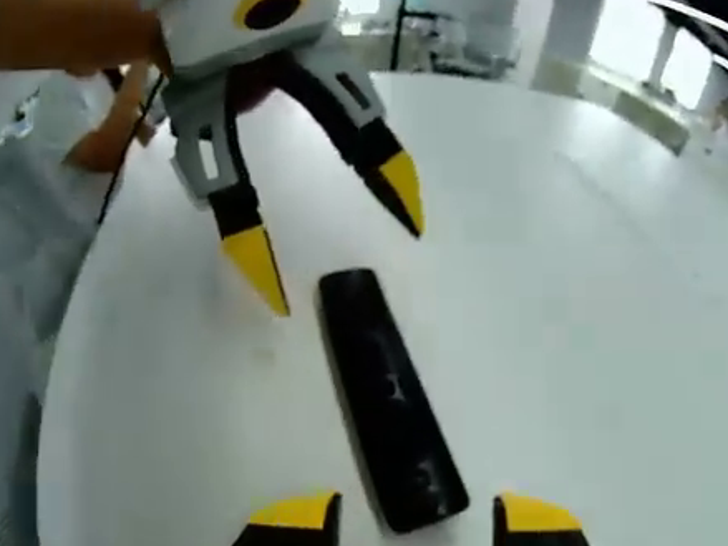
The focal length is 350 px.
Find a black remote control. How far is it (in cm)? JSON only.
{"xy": [415, 478], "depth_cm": 15.4}
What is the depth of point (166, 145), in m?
0.359
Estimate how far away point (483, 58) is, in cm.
215.3
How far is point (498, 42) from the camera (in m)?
2.146
